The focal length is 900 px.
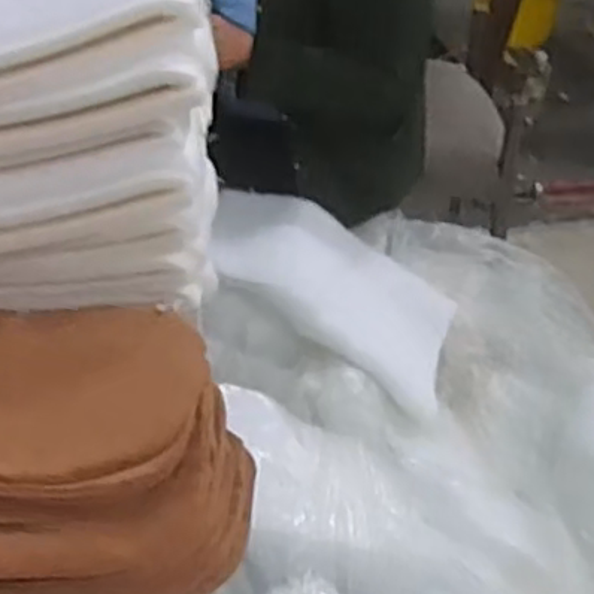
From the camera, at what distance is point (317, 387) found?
54.25 inches

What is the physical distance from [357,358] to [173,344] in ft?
2.397

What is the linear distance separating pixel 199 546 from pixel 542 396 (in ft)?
3.293

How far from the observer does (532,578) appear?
1241mm

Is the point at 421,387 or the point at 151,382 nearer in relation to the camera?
the point at 151,382

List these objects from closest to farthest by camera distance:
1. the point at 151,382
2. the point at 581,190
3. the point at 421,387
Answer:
the point at 151,382 < the point at 421,387 < the point at 581,190

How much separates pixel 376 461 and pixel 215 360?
275mm

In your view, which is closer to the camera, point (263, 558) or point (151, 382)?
point (151, 382)

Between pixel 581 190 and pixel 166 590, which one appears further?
pixel 581 190

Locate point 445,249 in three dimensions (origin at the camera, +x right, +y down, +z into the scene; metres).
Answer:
(0.282, -0.090, 1.764)

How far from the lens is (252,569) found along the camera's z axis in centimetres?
108.1

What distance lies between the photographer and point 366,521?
119.7 centimetres

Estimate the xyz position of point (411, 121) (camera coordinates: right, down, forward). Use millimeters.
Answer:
(206, -321, 1675)

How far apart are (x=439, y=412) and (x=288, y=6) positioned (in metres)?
0.729

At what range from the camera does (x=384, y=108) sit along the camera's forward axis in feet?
5.352

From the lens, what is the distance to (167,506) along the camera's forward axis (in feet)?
2.431

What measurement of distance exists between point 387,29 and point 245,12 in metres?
0.248

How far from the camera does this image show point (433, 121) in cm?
173.8

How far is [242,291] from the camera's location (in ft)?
4.657

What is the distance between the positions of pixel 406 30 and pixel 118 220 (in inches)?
34.05

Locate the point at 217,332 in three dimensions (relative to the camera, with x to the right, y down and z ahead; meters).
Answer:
(-0.117, 0.051, 1.287)

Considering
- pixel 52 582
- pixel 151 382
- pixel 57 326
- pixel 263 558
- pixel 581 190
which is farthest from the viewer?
pixel 581 190

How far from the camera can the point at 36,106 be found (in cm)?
81.0
